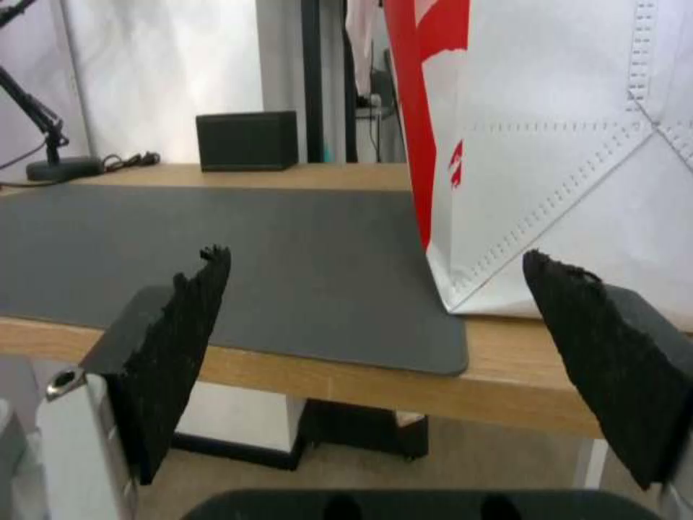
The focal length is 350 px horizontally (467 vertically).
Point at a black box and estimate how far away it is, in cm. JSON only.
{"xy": [237, 141], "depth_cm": 78.2}
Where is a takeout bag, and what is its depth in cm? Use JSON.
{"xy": [547, 110], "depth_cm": 20.7}
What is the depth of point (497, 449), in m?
1.275
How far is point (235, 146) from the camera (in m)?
0.786
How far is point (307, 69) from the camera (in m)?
0.967
